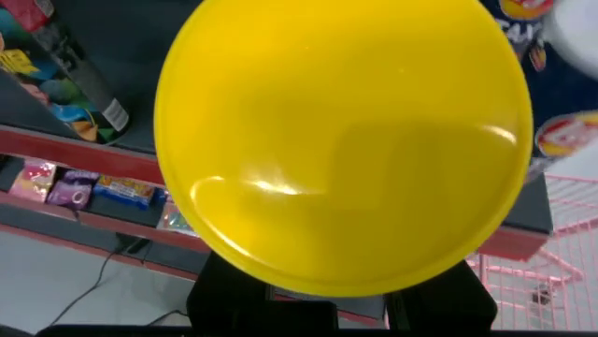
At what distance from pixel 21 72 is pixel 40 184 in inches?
28.90

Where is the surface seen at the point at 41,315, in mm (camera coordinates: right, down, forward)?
(-972, 549, 1162)

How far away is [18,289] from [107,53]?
127.2 cm

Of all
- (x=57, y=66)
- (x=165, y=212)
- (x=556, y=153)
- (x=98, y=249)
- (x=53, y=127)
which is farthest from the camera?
(x=98, y=249)

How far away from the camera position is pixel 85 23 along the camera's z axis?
49.7 centimetres

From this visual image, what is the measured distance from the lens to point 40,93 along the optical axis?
11.62 inches

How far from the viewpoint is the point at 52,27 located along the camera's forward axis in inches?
10.68

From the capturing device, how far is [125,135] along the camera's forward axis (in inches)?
14.91

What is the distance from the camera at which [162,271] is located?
116.2 centimetres

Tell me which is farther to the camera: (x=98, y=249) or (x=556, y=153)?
(x=98, y=249)

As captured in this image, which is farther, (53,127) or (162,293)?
(162,293)

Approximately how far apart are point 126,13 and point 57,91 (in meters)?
0.269

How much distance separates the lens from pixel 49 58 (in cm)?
27.8

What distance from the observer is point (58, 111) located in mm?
317

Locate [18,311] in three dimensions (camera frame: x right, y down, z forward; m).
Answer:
(-1.066, 0.537, 1.171)

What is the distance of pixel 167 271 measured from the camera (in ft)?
3.791

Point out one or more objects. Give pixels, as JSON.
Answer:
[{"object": "pink cart", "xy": [561, 233]}]

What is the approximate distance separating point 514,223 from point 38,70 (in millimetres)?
477
